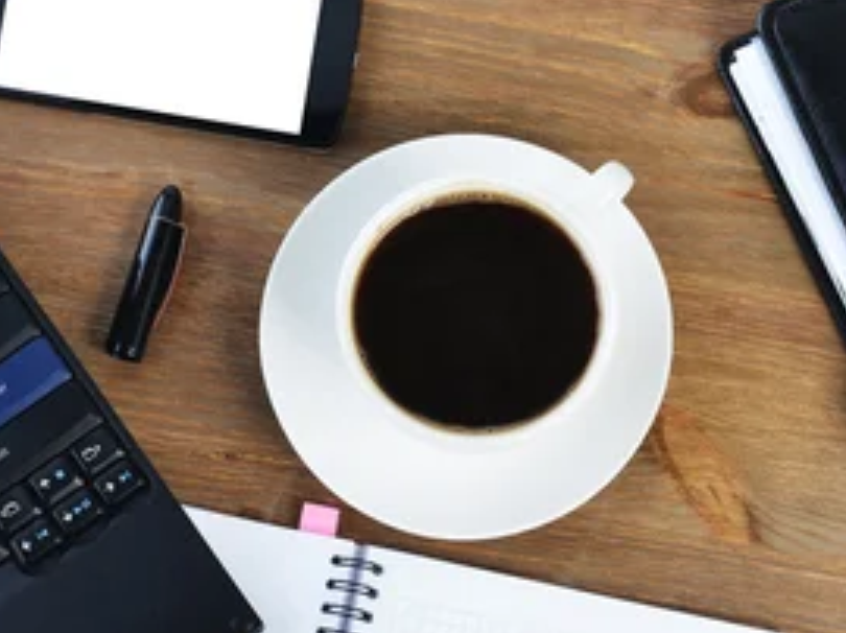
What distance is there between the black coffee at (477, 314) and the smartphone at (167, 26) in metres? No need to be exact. 0.16 m
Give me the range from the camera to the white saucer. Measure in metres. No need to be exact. 0.90 m
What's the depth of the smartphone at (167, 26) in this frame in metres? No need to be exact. 0.92 m
